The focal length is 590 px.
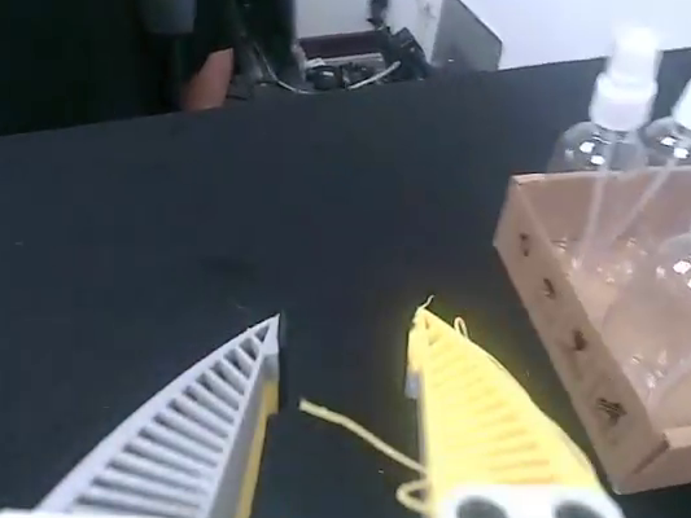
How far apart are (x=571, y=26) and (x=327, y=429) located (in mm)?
807

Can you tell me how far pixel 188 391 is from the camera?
102 millimetres

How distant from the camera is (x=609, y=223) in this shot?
0.276 metres

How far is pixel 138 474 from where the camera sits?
0.085 m

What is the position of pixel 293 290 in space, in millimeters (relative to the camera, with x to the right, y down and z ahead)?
(-25, 15, 283)

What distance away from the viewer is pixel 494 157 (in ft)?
1.163

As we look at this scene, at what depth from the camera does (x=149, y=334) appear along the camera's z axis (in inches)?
10.37

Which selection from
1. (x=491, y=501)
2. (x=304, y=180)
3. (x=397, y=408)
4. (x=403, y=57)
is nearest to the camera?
(x=491, y=501)

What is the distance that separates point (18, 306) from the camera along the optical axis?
269 millimetres

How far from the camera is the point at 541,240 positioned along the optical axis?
0.256m

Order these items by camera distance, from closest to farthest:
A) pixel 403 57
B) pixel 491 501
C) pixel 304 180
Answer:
pixel 491 501, pixel 304 180, pixel 403 57

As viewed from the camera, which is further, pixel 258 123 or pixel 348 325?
pixel 258 123

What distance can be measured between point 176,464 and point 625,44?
0.208m

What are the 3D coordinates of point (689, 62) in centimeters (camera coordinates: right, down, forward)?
(24.5, -14.0, 41.7)

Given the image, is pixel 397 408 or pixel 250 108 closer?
pixel 397 408

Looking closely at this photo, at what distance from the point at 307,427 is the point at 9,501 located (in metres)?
0.111

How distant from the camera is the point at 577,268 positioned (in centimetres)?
29.1

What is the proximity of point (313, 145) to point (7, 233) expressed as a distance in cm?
16.9

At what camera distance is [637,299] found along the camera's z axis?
0.231m

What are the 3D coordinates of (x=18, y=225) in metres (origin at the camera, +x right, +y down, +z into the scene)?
(-0.165, -0.017, 0.299)

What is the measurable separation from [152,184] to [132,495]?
0.866 ft

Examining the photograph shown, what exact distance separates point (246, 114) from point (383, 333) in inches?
6.97

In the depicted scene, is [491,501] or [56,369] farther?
[56,369]
